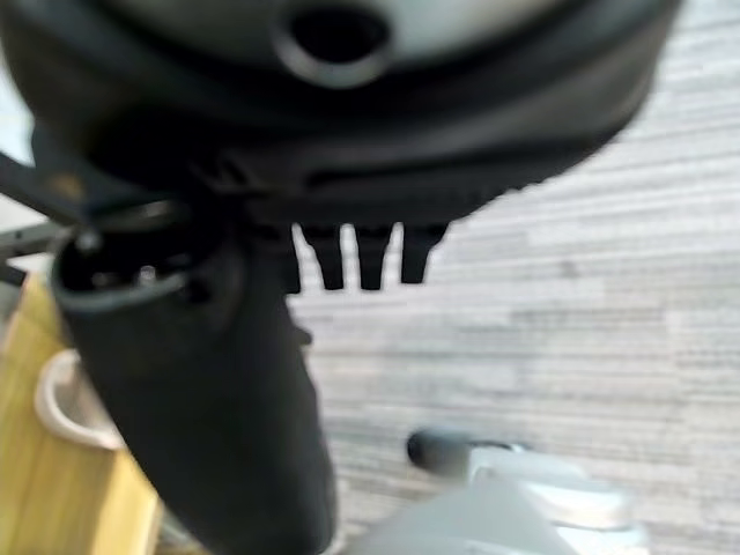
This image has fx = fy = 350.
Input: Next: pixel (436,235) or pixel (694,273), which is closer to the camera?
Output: pixel (436,235)
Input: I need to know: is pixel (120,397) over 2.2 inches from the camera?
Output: yes
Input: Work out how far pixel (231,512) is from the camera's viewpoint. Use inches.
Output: approximately 3.9 inches
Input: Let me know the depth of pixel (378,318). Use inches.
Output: approximately 25.7 inches
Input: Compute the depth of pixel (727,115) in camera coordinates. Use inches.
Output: approximately 21.7 inches
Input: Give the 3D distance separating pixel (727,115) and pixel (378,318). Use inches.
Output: approximately 26.1 inches
